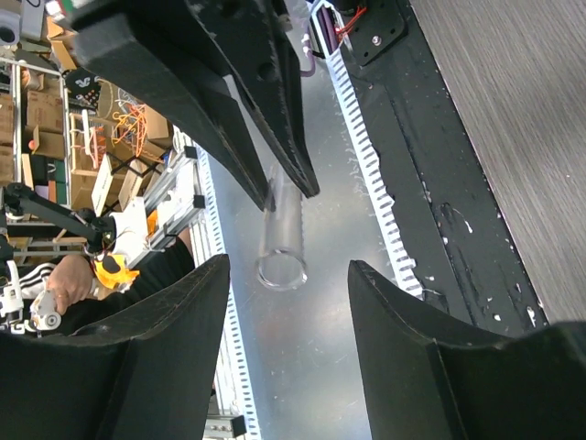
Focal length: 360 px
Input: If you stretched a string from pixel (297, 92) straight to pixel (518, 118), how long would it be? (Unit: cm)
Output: 24.5
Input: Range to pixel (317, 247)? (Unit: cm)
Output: 50.1
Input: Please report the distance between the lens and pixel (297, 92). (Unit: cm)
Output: 18.4
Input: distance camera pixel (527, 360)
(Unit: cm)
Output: 4.0
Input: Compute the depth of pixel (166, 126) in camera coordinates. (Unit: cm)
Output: 257.3
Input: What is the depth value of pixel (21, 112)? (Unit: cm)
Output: 302.9
